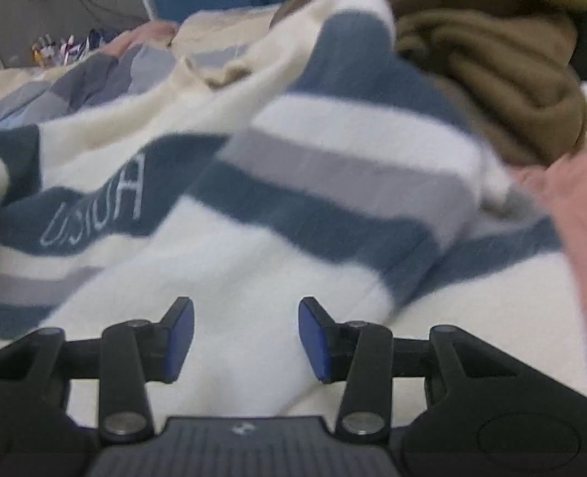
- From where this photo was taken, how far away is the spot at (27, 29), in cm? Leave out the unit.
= 122.7
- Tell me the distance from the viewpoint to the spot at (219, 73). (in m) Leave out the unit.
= 0.447
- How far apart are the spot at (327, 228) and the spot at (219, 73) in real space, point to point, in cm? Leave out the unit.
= 31.2
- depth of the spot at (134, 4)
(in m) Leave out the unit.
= 1.342
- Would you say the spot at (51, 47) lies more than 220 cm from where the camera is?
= no
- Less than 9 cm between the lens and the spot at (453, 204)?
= no
